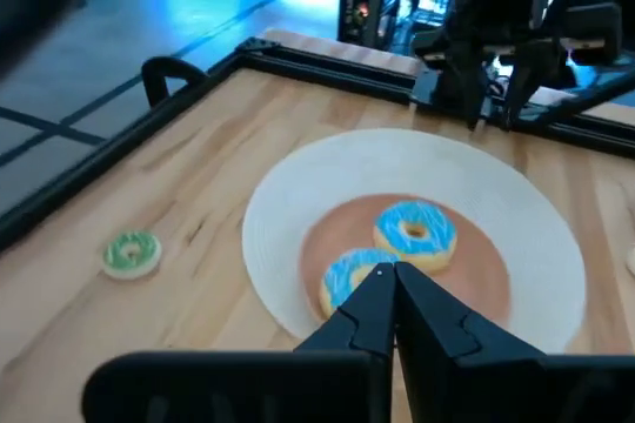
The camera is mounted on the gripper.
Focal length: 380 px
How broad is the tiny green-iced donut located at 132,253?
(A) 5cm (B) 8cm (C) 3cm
(A)
